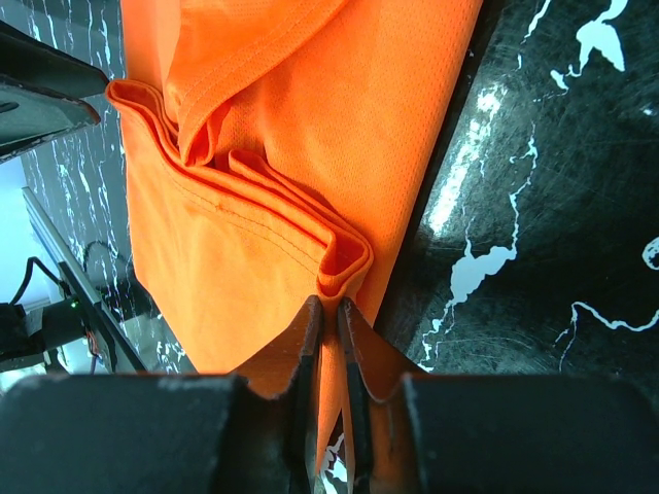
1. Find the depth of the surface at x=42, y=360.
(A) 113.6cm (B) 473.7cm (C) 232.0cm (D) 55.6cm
(D)
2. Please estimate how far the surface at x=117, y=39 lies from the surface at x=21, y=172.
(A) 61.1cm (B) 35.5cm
(A)
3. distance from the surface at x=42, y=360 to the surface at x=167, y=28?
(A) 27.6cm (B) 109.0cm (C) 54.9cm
(C)
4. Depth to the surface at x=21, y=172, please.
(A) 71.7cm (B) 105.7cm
(A)
